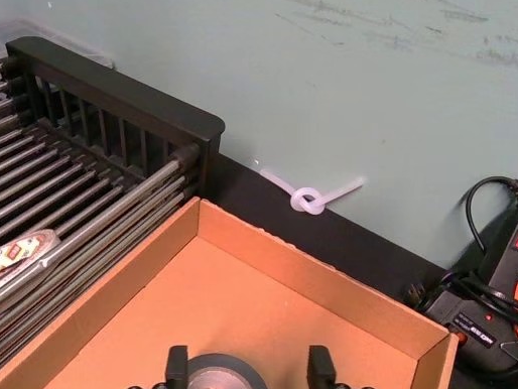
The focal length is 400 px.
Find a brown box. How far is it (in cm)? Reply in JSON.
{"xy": [211, 283], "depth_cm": 29.5}
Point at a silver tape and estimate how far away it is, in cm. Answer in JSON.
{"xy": [220, 372], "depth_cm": 22.3}
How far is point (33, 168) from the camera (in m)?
0.354
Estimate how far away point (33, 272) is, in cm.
19.3
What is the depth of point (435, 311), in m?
0.252
